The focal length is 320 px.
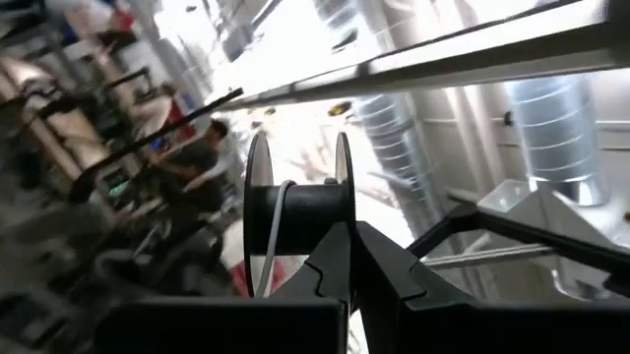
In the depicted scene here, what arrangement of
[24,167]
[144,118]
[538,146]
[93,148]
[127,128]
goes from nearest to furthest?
[538,146]
[93,148]
[24,167]
[127,128]
[144,118]

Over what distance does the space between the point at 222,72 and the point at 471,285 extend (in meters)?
4.831

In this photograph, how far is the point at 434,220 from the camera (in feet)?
10.672

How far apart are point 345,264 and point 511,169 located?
2751mm

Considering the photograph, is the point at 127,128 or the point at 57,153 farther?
the point at 127,128

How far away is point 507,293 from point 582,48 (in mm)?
3020

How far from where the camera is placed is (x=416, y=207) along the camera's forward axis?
3.229 meters

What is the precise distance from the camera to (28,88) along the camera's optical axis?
1.710 m

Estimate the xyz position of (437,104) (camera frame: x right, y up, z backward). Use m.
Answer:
(1.042, 0.649, -2.750)

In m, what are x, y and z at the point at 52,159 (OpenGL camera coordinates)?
(-1.382, 0.104, -1.649)

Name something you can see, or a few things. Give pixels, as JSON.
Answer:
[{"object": "cord", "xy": [273, 236]}]

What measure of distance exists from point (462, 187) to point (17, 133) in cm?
326.0

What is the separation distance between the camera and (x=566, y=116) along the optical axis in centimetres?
136.9

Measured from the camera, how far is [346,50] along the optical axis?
8.775 ft

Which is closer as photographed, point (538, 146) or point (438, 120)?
point (538, 146)

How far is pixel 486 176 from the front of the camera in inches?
100.44

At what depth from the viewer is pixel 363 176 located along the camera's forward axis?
408.6 centimetres

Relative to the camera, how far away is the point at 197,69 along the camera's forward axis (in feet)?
17.145
